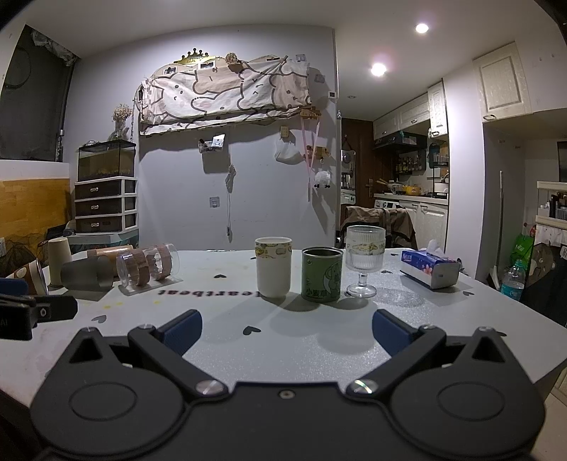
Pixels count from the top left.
**Question:** please estimate depth for the surface at (449,297)
**Answer:** It's about 0.44 m away.

**Question:** Is the distance from the camera to the surface at (450,91) smaller than the distance from the camera to the surface at (421,47)? Return a boolean.
**Answer:** false

**Question:** Would you say the surface at (234,98) or the surface at (341,403) is farther from the camera?
**Answer:** The more distant is the surface at (234,98).

**Question:** Please determine how far apart the surface at (262,195) and the surface at (407,183) are.
**Answer:** Straight line: 2.61 m.

**Question:** What's the as-the-crow-flies distance from the surface at (341,403) to the surface at (421,47)?
**Answer:** Around 2.04 m.

**Question:** Estimate how far from the lens the surface at (262,195) is.
**Answer:** 1.38 m or so.

